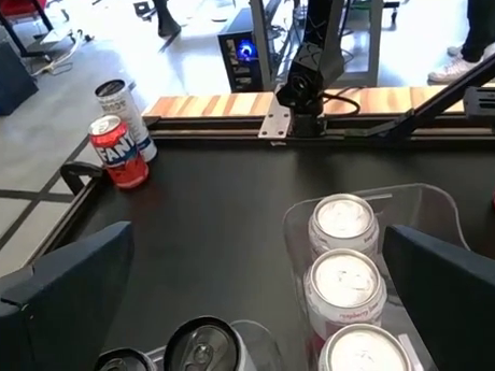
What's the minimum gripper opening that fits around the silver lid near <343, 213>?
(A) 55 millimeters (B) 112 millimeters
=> (A) 55 millimeters
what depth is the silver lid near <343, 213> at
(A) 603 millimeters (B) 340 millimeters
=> (B) 340 millimeters
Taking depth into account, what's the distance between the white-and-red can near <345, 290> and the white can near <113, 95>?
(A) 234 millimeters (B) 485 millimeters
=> (B) 485 millimeters
